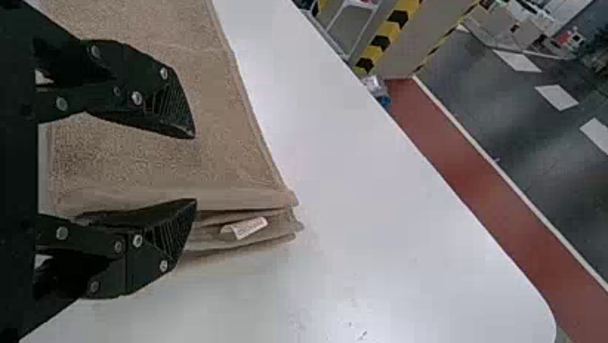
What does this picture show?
A black two-fingered gripper is positioned over folded tan cloth on a white table, with a grey and red floor and black-and-yellow striped markings in the background.

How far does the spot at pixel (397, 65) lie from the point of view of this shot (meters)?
2.5

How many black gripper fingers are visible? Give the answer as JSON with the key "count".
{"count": 2}

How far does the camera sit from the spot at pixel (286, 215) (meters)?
0.3

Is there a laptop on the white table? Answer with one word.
No

